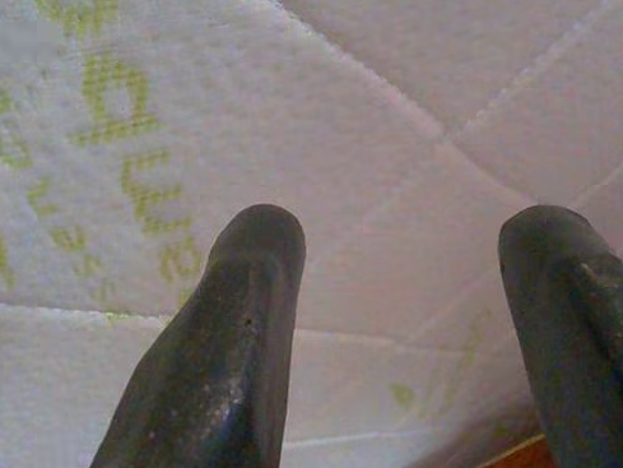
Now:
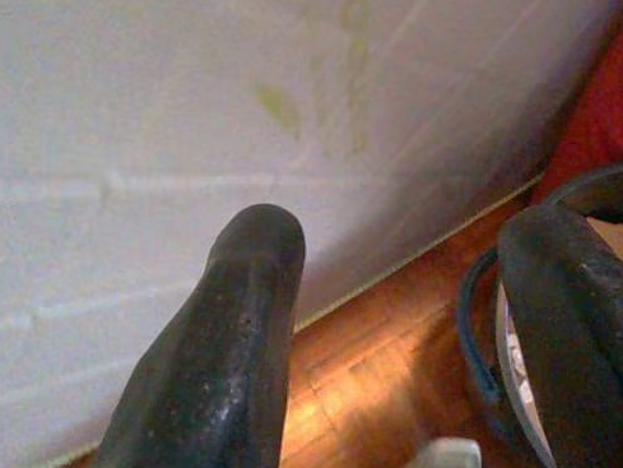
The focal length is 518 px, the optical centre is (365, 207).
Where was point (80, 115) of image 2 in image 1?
hidden
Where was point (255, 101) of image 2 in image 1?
[393, 387]
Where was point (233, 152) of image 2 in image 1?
[361, 416]
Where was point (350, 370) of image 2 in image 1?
out of view
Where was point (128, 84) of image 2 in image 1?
[321, 387]
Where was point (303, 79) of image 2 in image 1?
[431, 372]
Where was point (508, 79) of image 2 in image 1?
hidden
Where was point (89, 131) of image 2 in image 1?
hidden
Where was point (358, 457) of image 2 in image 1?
out of view
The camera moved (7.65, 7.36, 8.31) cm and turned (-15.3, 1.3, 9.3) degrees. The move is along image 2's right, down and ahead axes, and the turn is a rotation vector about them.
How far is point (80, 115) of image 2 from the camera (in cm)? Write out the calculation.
In image 1: hidden, so can't triangulate
Depth ~ 20.9 cm
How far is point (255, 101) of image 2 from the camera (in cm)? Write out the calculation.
In image 1: (393, 387)
Lens distortion: small
Corrected for the turn = (393, 387) rotated by (15.3, -1.3, -9.3) degrees = (396, 237)
Shift in x = 396 - 255 = 141 px
Pixels from centre = 396 - 365 = 31 px
Depth = (focal length * move right - pixels from centre * move ahead) / shift = (518 * 7.65 - 31 * 8.31) / 141 = (3962.7 - 257.61) / 141 = 3705.09 / 141 = 26.3 cm
